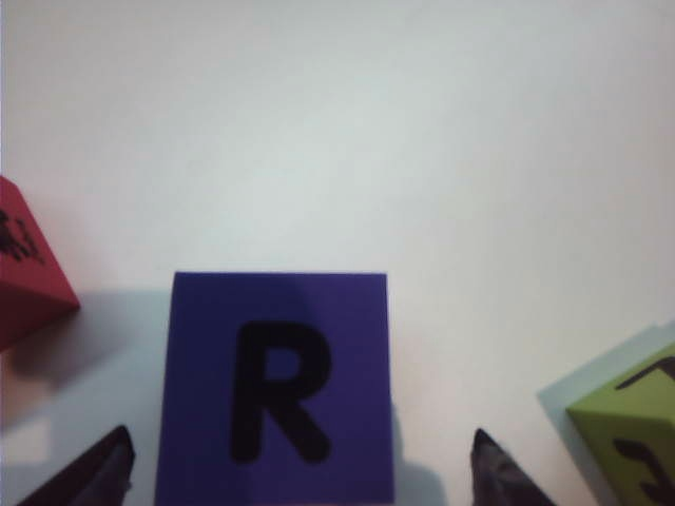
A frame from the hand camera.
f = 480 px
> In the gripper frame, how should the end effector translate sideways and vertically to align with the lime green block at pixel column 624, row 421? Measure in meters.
Shift 0.083 meters right and 0.022 meters down.
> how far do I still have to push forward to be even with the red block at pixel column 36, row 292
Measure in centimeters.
I'd say 4.7 centimeters.
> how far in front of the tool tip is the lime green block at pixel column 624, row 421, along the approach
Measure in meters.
Approx. 0.027 meters.
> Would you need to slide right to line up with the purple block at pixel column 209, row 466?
No
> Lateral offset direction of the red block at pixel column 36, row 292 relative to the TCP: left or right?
The red block at pixel column 36, row 292? left.
